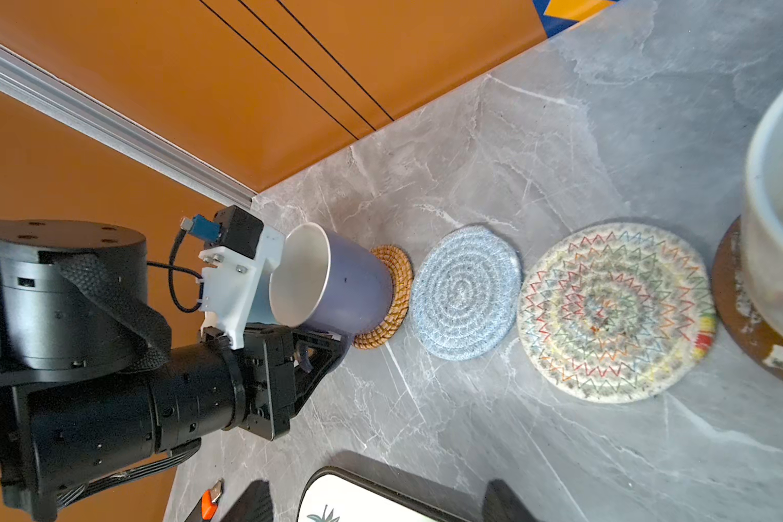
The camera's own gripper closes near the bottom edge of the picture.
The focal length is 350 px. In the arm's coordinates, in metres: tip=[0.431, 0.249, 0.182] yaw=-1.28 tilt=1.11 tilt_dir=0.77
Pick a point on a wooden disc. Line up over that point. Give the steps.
Wooden disc: at (750, 329)
Going straight down, the gripper lands at: (571, 486)
Offset right in the picture ≈ 0.098 m
Offset up in the picture ≈ 0.063 m
Picture right, in the arm's axes = (cos(yaw), sin(yaw)) = (cos(-1.28), sin(-1.28)) = (0.287, -0.958)
Picture up, in the arm's axes = (-sin(yaw), cos(yaw)) = (0.958, 0.287)
Move = offset right × picture right + offset up × picture up = 0.098 × (0.287, -0.958) + 0.063 × (0.958, 0.287) = (0.088, -0.076) m
Goal = tip + move = (0.431, 0.249) + (0.088, -0.076) = (0.519, 0.173) m
Distance to move = √(0.088² + (-0.076)²) = 0.116 m
Lined up already (within 0.02 m)? 0.116 ≥ 0.02, so no
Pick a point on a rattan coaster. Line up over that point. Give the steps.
Rattan coaster: at (392, 254)
Going straight down, the gripper lands at: (571, 486)
Offset right in the picture ≈ -0.127 m
Offset up in the picture ≈ 0.204 m
Picture right, in the arm's axes = (cos(yaw), sin(yaw)) = (cos(-1.28), sin(-1.28)) = (0.287, -0.958)
Picture up, in the arm's axes = (-sin(yaw), cos(yaw)) = (0.958, 0.287)
Move = offset right × picture right + offset up × picture up = -0.127 × (0.287, -0.958) + 0.204 × (0.958, 0.287) = (0.159, 0.180) m
Goal = tip + move = (0.431, 0.249) + (0.159, 0.180) = (0.590, 0.429) m
Distance to move = √(0.159² + 0.180²) = 0.240 m
Lined up already (within 0.02 m)? 0.240 ≥ 0.02, so no
